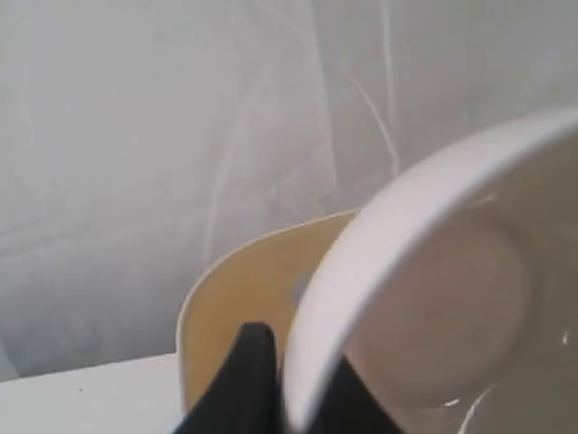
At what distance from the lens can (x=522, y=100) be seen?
39.6 centimetres

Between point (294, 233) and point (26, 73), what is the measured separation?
0.641ft

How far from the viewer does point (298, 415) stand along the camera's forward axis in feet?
0.296

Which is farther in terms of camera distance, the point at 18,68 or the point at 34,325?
the point at 34,325

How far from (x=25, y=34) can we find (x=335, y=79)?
0.581 ft

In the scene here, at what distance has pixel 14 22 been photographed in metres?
0.348

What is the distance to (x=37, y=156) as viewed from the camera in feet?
1.307

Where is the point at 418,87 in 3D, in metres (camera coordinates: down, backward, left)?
(-0.078, -0.385, -0.078)

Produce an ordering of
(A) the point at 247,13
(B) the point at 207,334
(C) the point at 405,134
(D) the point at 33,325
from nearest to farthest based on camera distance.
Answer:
(B) the point at 207,334 < (A) the point at 247,13 < (C) the point at 405,134 < (D) the point at 33,325

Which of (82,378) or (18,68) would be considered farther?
(82,378)

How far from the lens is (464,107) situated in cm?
39.5

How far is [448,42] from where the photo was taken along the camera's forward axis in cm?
36.8

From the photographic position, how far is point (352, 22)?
0.357 meters

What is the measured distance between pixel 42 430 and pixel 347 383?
375 millimetres

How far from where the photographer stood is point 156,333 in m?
0.495

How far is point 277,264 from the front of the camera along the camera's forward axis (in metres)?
0.285

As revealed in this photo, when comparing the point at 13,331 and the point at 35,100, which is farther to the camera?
the point at 13,331

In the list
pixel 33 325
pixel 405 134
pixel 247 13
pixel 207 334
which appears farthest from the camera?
pixel 33 325

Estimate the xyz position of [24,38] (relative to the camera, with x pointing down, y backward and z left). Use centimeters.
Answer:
(-10.0, -35.4, 14.8)

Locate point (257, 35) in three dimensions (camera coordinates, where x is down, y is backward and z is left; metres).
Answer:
(-0.102, -0.358, 0.018)

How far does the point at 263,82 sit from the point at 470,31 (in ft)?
0.401

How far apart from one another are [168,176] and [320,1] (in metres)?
0.147

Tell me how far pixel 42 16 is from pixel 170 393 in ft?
0.798
